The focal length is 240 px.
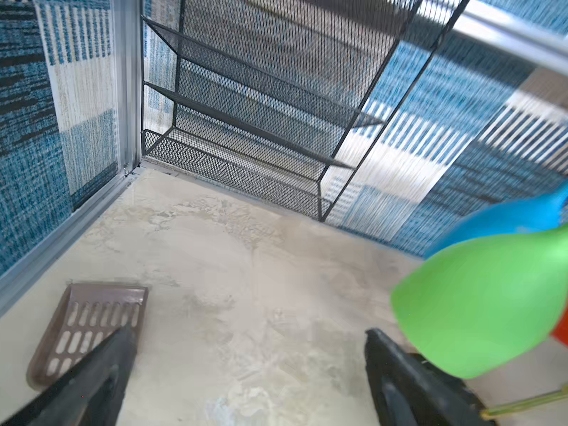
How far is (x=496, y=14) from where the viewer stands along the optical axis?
35.1 cm

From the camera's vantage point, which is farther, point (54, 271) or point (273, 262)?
point (273, 262)

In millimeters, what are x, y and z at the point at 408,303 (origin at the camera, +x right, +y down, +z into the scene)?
(98, 68, 212)

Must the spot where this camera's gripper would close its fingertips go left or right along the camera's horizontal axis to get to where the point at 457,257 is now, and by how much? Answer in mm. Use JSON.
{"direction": "right", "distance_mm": 140}

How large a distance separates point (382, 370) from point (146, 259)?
33.1cm

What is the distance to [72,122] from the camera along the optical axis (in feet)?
1.046

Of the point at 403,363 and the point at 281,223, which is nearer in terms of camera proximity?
the point at 403,363

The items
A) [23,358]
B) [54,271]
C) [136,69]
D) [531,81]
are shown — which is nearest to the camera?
[23,358]

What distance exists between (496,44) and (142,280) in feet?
1.862

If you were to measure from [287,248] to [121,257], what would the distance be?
275 millimetres

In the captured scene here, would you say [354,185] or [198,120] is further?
[354,185]

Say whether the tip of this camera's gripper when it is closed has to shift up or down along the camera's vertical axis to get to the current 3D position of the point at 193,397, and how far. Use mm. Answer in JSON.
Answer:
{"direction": "down", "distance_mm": 130}

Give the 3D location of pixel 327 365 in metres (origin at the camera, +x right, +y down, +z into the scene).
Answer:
(0.054, 0.185, 0.328)

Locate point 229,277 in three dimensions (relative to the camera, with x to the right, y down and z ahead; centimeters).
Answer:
(-8.6, 9.2, 35.9)

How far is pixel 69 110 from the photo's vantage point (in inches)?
12.08

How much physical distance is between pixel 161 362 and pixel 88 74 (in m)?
0.401

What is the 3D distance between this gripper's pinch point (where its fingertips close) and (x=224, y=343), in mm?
230

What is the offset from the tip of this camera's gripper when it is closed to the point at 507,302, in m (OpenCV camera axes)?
(0.154, 0.004, 0.082)

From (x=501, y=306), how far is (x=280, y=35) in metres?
0.414

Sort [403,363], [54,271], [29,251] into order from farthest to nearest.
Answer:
[29,251] > [54,271] > [403,363]

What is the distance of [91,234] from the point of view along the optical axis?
0.314 m

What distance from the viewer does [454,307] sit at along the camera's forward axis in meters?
0.189

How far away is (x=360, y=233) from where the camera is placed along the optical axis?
2.026 feet

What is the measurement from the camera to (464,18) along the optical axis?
35.2cm

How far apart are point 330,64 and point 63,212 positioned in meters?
0.512

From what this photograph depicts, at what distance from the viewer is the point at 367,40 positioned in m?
0.376

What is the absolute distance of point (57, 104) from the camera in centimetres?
28.3
